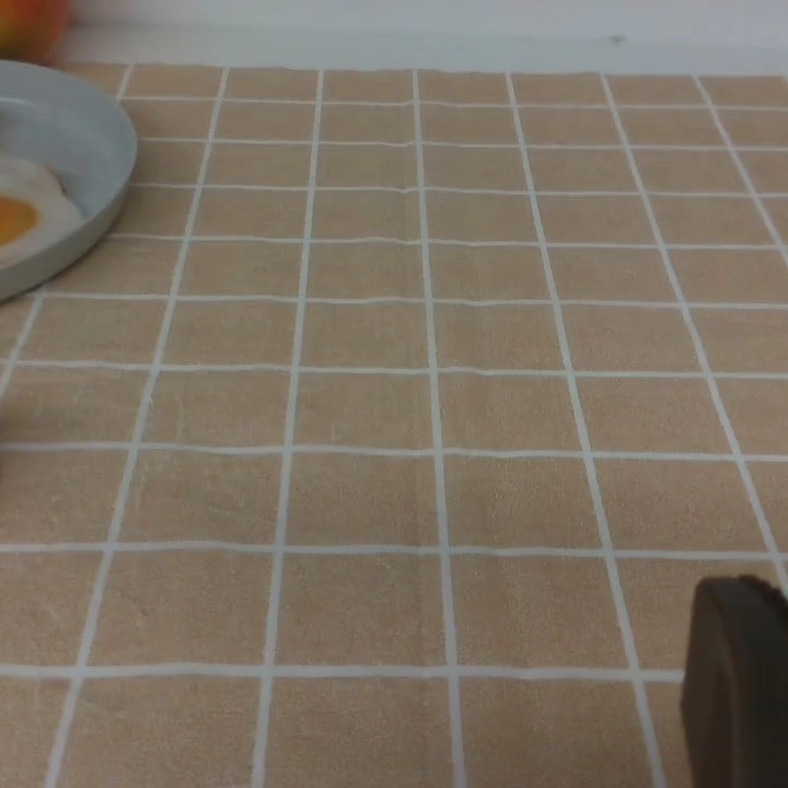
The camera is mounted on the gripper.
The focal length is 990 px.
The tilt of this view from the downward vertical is 47°.
